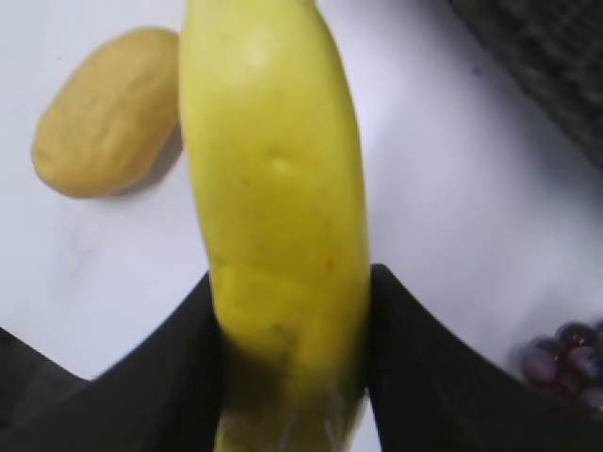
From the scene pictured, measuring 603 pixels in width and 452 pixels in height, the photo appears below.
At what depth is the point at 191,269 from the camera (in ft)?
1.002

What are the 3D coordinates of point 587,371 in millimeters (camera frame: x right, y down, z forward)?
(137, 78, 224)

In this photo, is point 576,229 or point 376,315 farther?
point 576,229

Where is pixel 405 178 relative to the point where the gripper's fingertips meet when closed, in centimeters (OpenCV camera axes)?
(5.9, -4.3, 14.3)

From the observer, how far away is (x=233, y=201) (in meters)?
0.077

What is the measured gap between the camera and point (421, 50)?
255mm

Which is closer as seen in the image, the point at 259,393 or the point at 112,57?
the point at 259,393

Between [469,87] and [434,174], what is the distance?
5.0 centimetres

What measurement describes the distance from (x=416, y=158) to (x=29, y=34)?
269 mm

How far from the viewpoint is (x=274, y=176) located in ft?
0.246

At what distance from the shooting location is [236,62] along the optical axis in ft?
0.229

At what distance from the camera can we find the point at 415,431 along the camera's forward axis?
0.252 feet

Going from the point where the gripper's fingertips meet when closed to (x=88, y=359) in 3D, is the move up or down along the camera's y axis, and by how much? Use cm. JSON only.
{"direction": "down", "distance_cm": 8.2}

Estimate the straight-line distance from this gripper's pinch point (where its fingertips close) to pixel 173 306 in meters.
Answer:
0.212

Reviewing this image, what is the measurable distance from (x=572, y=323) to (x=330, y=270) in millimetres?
226

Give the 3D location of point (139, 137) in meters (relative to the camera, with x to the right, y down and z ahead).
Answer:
(-0.094, -0.041, 0.267)

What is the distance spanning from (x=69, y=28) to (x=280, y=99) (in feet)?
0.971

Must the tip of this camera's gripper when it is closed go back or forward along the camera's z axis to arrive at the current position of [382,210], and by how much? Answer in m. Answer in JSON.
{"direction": "forward", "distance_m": 0.148}

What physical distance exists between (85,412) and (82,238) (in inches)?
11.39

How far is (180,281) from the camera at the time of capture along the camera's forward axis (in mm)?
308

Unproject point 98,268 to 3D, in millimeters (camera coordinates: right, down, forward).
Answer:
(-143, 42, 323)

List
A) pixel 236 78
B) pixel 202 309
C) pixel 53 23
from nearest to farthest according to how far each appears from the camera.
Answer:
pixel 236 78
pixel 202 309
pixel 53 23

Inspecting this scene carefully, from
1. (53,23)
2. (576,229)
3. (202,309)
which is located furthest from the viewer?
(53,23)

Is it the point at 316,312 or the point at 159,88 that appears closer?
the point at 316,312

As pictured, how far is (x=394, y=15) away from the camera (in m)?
0.257

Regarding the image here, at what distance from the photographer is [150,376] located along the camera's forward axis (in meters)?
0.073
